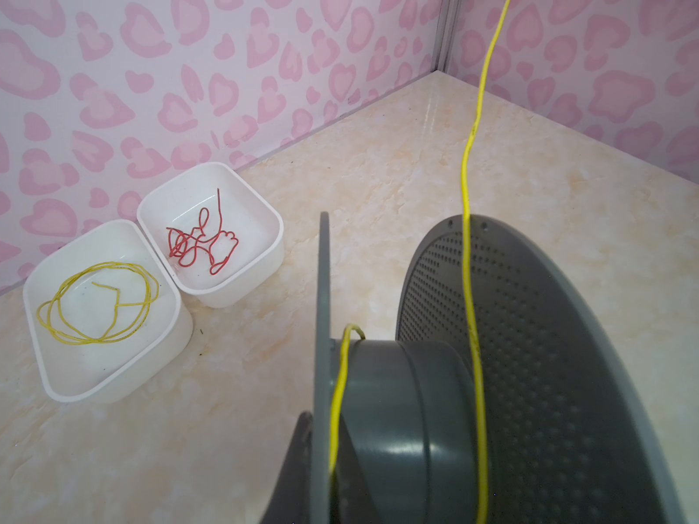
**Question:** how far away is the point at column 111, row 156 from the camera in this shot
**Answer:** 452 millimeters

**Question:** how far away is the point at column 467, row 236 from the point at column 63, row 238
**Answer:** 657 millimeters

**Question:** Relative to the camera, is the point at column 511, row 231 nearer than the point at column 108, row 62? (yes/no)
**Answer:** Yes

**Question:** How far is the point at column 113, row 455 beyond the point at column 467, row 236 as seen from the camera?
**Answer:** 178 millimeters

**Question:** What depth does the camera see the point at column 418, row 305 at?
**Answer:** 170 millimeters

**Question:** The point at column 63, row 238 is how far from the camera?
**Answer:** 472 millimeters

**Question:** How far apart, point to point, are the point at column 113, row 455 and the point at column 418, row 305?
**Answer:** 385 millimeters

